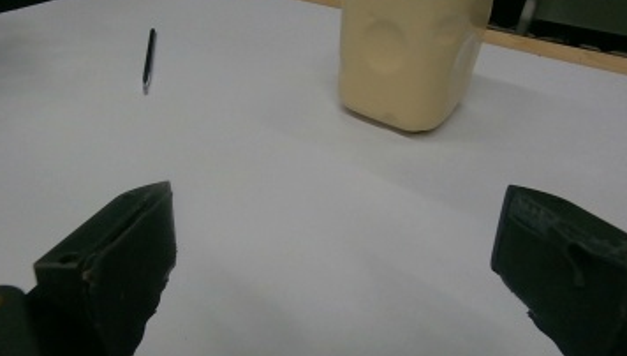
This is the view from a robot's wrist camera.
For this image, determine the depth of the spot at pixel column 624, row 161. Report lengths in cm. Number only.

26.3

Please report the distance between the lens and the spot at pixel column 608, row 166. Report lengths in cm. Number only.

25.9

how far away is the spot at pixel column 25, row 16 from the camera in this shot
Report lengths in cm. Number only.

48.2

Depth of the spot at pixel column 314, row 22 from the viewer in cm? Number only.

45.9

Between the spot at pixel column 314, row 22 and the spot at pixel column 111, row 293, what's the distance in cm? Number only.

44.7

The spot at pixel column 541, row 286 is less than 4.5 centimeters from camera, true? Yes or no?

no

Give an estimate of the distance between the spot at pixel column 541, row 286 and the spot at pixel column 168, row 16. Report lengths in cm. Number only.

51.1

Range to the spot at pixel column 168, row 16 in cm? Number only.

47.5

